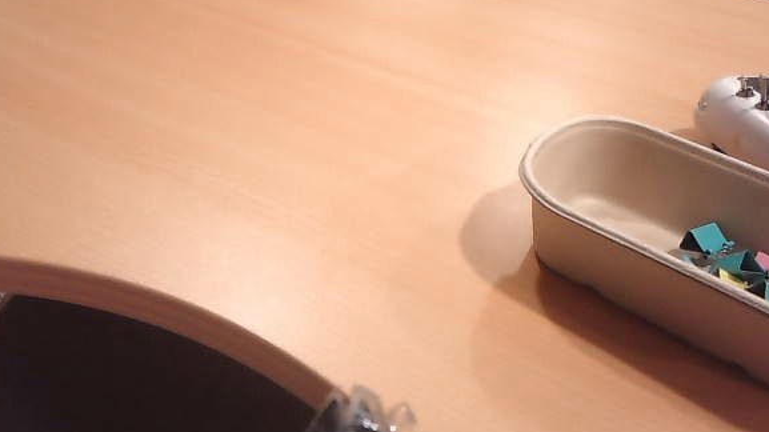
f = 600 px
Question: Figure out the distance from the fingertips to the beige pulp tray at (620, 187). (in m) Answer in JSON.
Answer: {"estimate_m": 0.298}

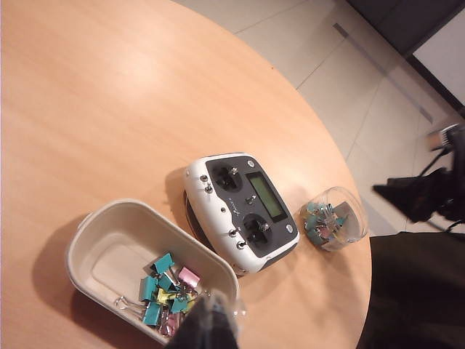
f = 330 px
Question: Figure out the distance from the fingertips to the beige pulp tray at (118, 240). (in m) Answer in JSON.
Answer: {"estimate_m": 0.322}

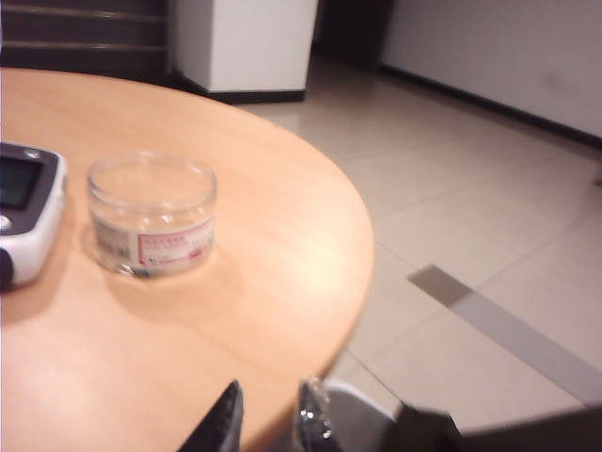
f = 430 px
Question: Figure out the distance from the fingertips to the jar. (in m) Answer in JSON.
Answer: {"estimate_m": 0.243}

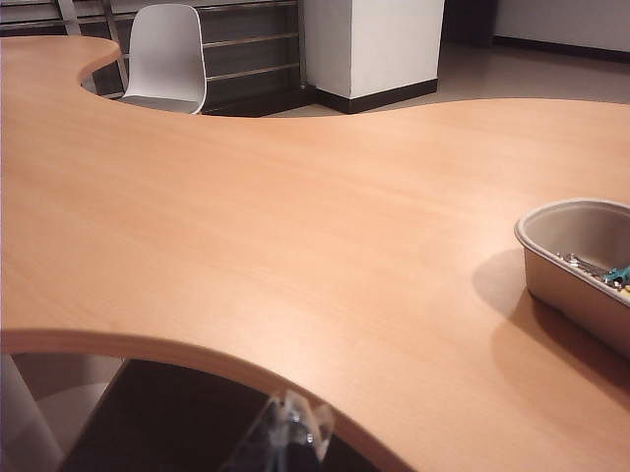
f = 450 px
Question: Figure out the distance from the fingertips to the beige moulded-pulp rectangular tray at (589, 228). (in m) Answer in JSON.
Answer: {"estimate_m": 0.348}

